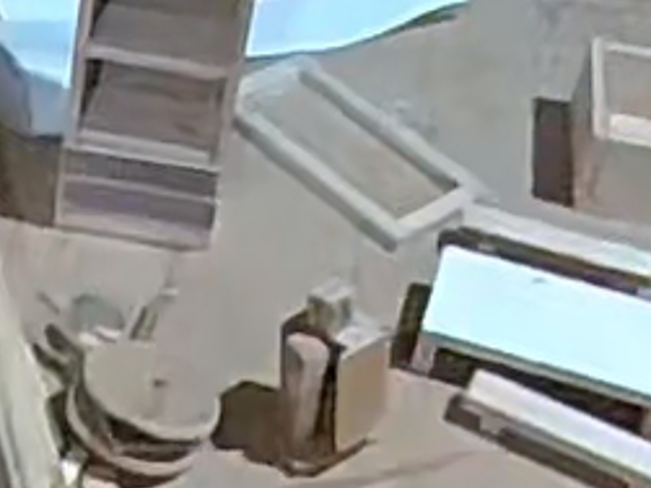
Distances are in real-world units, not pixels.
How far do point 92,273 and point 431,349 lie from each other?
0.241 metres

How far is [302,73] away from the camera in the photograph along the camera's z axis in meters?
1.327

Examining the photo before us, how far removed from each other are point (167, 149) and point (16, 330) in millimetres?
173

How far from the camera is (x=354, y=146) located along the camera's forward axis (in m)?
1.263

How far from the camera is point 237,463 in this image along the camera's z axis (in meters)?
0.977

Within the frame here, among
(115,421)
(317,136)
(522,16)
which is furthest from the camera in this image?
(522,16)

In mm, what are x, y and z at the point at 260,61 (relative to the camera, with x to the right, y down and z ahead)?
(-55, -154, 1335)

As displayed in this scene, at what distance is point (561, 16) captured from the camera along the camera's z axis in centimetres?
147.5

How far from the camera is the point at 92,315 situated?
103.2cm

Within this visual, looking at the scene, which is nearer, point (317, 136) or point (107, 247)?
point (107, 247)

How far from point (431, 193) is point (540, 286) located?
0.456 ft

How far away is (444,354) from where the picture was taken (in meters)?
1.069

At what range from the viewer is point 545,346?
107.2 cm

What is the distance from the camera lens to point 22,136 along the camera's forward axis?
1.139 metres

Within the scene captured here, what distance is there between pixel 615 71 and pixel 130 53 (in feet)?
1.523

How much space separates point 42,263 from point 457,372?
0.297 metres

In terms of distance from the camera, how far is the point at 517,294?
3.664 feet

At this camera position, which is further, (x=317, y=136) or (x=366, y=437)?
(x=317, y=136)

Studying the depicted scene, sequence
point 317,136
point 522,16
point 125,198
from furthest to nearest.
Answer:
point 522,16, point 317,136, point 125,198

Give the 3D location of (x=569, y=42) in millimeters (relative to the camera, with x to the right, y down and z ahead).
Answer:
(216, -180, 1444)

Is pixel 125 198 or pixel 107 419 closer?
pixel 107 419

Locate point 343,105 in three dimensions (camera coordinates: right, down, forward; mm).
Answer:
(15, -114, 1311)

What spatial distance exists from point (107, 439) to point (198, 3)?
0.940 feet
